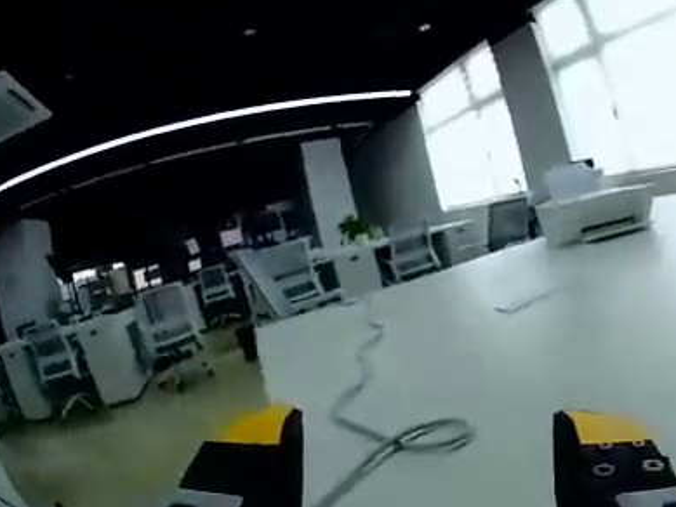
The camera's distance to the table at (657, 332) comes out to 0.33m.
Between the surface at (171, 466) and the surface at (584, 61), the nearer to the camera turns out to be the surface at (171, 466).
In this image, the depth of the surface at (391, 379) is roughly 0.49m.
